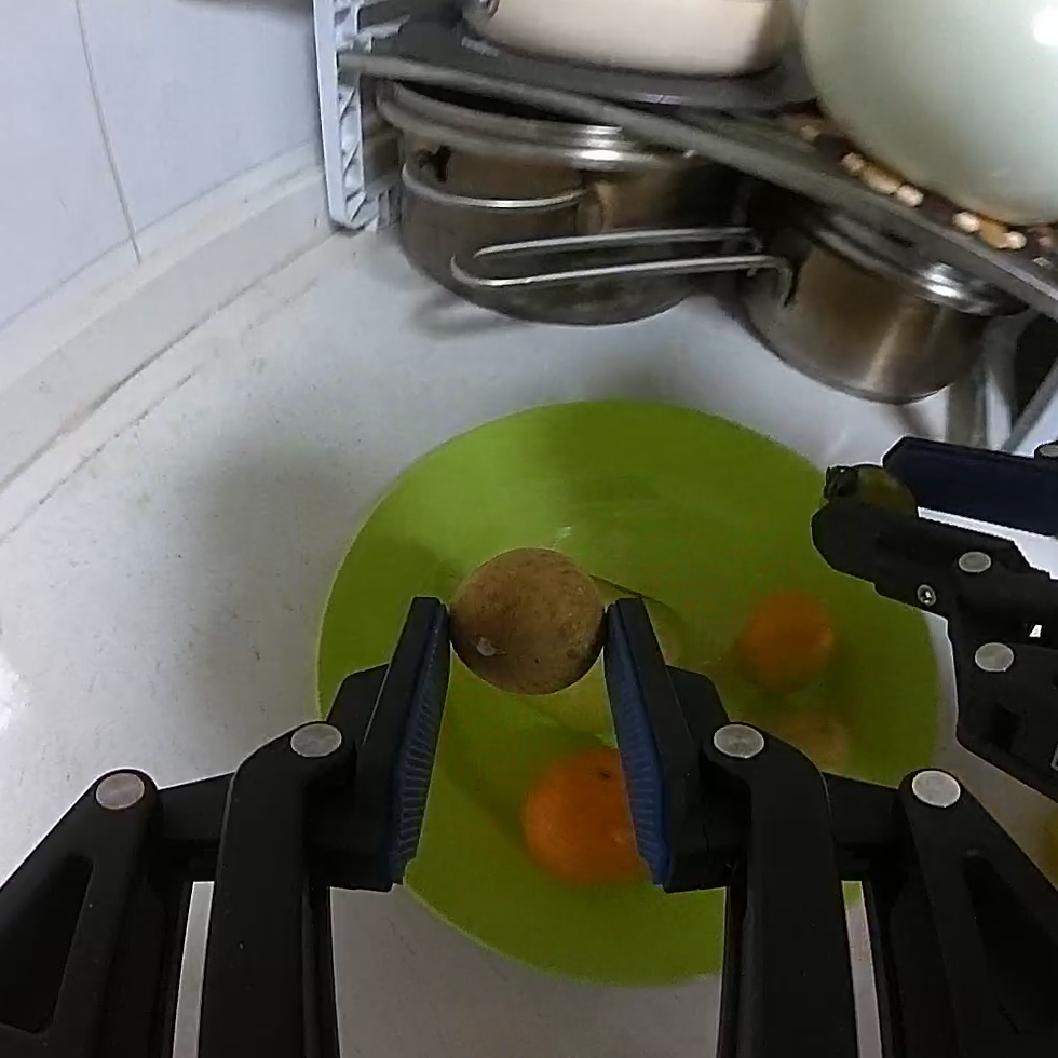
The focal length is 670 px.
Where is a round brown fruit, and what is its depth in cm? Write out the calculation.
Location: (525, 622)
Edge pixels: (517, 696), (533, 548)
Apparent size = √((533 − 517)² + (696 − 548)²) = 149 px
Actual size ≈ 2.7 cm
Depth = focal length × actual size ÷ apparent size = 670 × 2.7 ÷ 149 = 12.1 cm
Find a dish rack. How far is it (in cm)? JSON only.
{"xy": [362, 125], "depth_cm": 33.3}
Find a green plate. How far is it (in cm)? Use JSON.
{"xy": [426, 534], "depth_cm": 23.7}
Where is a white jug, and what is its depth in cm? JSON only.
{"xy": [965, 70], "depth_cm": 16.2}
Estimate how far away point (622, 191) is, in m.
0.28
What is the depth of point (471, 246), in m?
0.31
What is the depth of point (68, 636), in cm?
20.8
